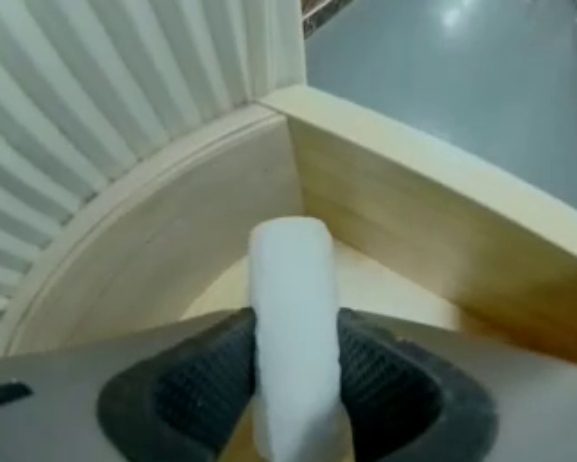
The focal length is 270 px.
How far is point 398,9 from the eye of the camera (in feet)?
3.29

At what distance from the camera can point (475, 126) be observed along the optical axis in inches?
29.60

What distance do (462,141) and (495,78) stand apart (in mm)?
425

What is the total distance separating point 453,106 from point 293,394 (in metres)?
1.02

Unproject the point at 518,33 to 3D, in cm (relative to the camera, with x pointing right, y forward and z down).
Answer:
(121.2, 89.6, -97.0)

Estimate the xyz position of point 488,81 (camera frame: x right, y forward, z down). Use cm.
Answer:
(79.4, 80.8, -55.7)

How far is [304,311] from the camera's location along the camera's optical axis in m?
0.10

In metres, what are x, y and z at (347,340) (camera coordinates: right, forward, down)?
(0.020, 0.094, 0.039)

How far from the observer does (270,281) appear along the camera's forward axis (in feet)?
0.33

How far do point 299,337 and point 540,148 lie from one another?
43.12 inches

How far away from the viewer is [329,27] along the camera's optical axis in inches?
38.86

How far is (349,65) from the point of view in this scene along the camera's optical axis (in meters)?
0.90

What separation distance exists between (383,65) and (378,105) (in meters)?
0.22

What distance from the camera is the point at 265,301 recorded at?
3.98 inches

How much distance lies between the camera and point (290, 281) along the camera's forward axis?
0.328 ft

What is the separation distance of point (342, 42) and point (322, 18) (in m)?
0.18

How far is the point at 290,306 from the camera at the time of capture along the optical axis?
98 mm

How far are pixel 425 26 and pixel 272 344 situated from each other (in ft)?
4.75
